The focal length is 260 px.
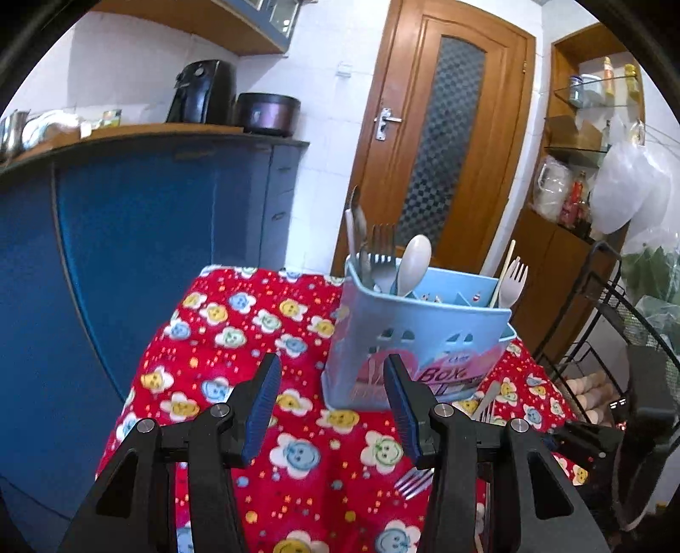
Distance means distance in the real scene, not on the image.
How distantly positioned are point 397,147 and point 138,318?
4.237 ft

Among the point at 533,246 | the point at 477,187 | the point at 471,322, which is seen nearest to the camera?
the point at 471,322

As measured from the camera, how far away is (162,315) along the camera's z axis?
0.564 meters

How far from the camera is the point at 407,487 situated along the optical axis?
17.2cm

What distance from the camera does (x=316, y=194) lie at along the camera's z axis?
1373 mm

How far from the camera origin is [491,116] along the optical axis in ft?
3.169

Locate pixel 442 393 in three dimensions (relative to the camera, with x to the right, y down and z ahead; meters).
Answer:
(0.113, 0.107, 0.246)

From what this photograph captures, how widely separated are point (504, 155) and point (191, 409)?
5.195 feet

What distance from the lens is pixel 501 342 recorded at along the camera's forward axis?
22.1cm

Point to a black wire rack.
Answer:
(611, 332)

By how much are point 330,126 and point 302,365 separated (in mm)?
1296

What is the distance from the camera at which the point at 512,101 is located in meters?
0.881

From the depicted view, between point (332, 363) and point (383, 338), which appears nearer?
point (383, 338)

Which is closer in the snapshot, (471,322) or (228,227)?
(471,322)

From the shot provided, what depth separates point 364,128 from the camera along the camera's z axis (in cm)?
113.5

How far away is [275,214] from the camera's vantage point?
1.200 m

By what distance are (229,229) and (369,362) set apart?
2.507 ft

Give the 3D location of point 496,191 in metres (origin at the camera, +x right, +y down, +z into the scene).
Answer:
(0.880, -0.546, 1.158)
